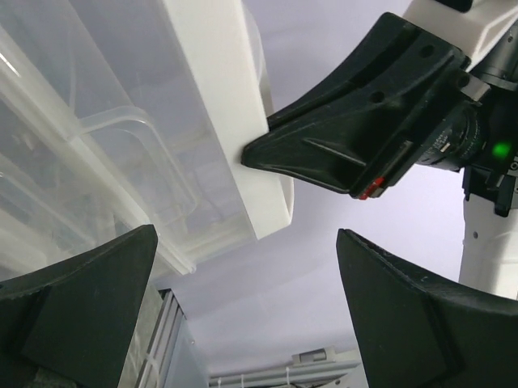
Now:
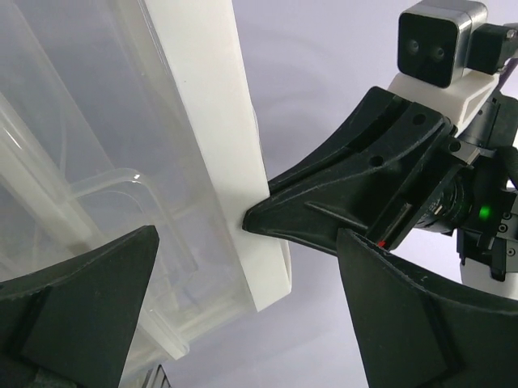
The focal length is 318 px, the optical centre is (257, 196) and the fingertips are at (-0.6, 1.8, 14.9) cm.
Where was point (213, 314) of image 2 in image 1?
[217, 238]
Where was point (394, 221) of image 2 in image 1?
[393, 158]
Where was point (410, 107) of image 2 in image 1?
[420, 36]
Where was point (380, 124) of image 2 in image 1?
[387, 55]
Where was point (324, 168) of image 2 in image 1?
[324, 104]
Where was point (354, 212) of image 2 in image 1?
[354, 149]
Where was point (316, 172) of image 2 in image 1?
[315, 108]
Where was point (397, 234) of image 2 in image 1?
[396, 171]
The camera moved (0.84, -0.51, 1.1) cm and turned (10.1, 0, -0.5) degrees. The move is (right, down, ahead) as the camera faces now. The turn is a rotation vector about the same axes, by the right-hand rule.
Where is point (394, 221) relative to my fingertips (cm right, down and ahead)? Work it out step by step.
Same point in image 1: (393, 158)
Lens distortion: small
With the camera's turn undone = (393, 158) rotated by (-10.1, 0, 0.5) degrees = (392, 215)
Shift in y = 215 - 221 = -6 px, too small to triangulate
Estimated depth: about 18.8 cm
Right of the camera = (x - centre x) * depth / focal length = (394 - 257) * 18.8 / 318 = 8.1 cm
Down from the camera = (y - centre y) * depth / focal length = (221 - 196) * 18.8 / 318 = 1.5 cm
From the fingertips = (right, down, depth) - fingertips = (8.1, 1.5, 18.8) - (-0.6, 1.8, 14.9) = (8.7, -0.3, 3.9) cm
Would the fingertips close on that exact spot? no
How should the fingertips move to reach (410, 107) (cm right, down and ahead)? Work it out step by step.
Same point in image 1: (420, 36)
Lens distortion: small
With the camera's turn undone = (420, 36) rotated by (-10.1, 0, 0.5) degrees = (410, 102)
Shift in y = 102 - 107 = -5 px, too small to triangulate
Estimated depth: about 17.9 cm
Right of the camera = (x - centre x) * depth / focal length = (410 - 257) * 17.9 / 318 = 8.6 cm
Down from the camera = (y - centre y) * depth / focal length = (107 - 196) * 17.9 / 318 = -5.0 cm
From the fingertips = (right, down, depth) - fingertips = (8.6, -5.0, 17.9) - (-0.6, 1.8, 14.9) = (9.2, -6.8, 3.0) cm
Would the fingertips close on that exact spot? no
